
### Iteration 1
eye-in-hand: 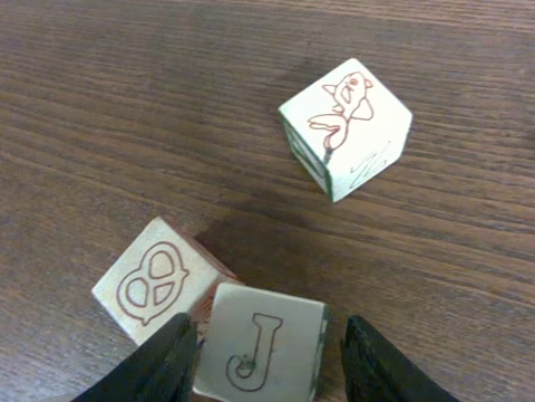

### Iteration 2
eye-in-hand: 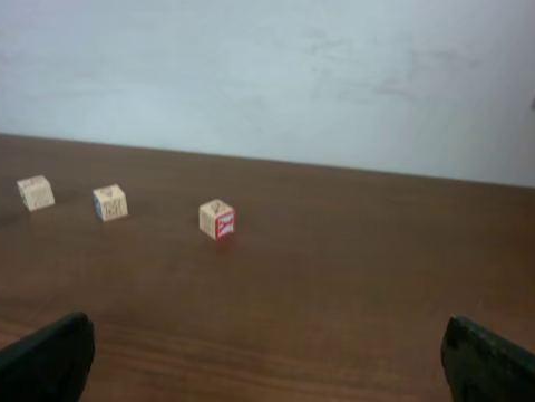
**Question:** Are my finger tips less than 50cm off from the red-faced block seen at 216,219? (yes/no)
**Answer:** yes

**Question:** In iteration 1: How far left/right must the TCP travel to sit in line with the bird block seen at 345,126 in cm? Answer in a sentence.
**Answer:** To line the gripper up with the bird block seen at 345,126, it needs to move 2.4cm right.

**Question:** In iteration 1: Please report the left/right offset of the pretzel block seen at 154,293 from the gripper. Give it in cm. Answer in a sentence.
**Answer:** The TCP must translate sideways to align with the pretzel block seen at 154,293, by 3.3cm left.

